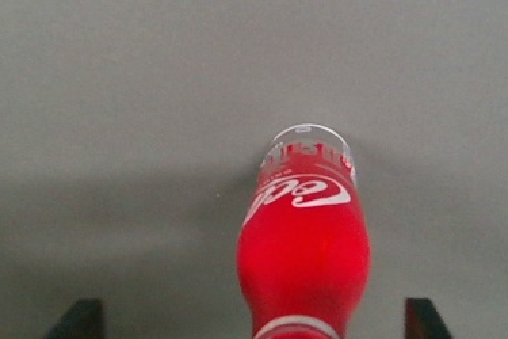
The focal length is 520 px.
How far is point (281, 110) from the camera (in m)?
0.297
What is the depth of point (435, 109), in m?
0.295
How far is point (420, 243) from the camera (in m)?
0.315
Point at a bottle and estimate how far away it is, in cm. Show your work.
Pixel: (304, 255)
Edge pixels: (241, 288), (363, 288)
Span in pixels = 363 - 241 = 122 px
Actual span ~ 3.8 cm
Depth = focal length * actual span / span in pixels = 520 * 3.8 / 122 = 16.2 cm
